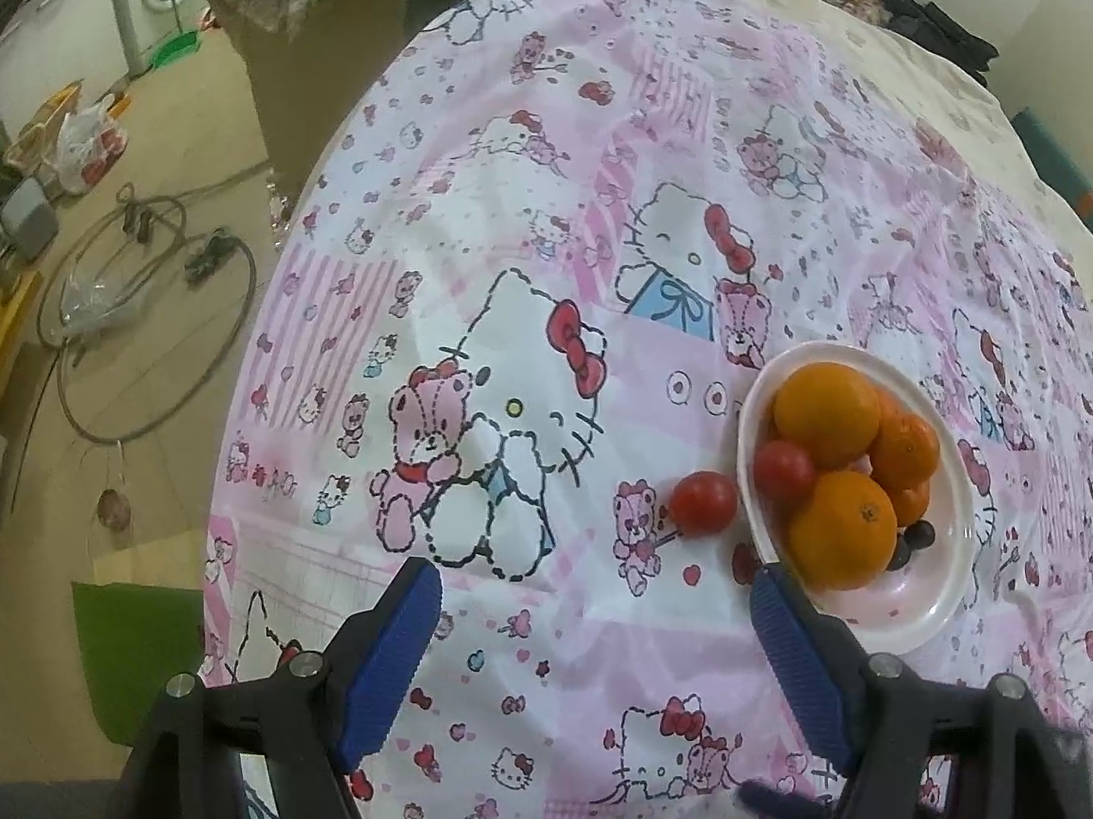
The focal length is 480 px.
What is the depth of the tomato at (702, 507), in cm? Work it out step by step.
Physical size ≈ 3.0 cm
Edge pixels: (702, 471), (702, 534)
Size in pixels = 534 - 471 = 63 px
Distance = focal length × physical size / size in pixels = 480 × 3.0 / 63 = 22.9 cm
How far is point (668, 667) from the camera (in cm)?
20.0
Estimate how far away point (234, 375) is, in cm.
65.3
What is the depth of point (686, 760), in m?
0.18
